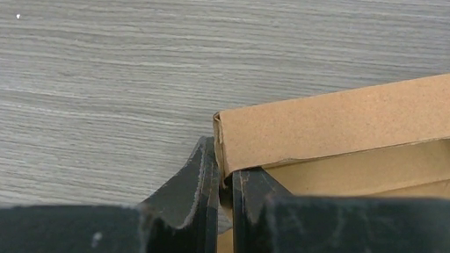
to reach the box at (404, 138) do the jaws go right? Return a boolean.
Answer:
true
